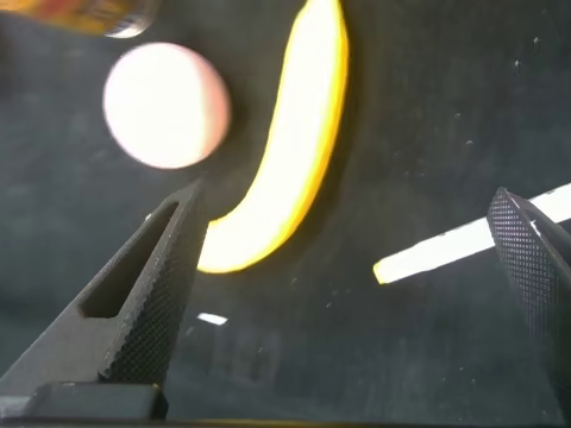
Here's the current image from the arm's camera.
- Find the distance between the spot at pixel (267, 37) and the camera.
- ~22.8 centimetres
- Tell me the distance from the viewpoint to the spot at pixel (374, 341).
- ~25.4 centimetres
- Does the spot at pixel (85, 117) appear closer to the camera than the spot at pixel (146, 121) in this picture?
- no
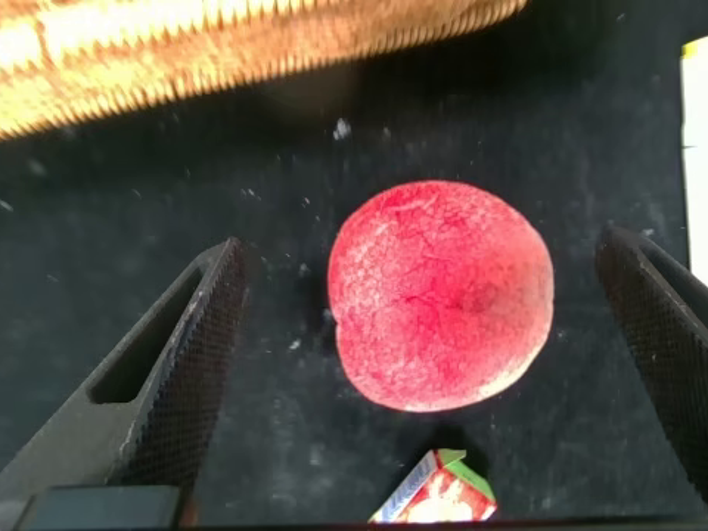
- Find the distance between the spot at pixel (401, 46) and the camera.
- ~16.3 centimetres
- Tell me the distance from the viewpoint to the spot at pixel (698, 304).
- ~8.7 centimetres
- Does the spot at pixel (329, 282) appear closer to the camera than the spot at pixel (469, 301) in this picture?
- no
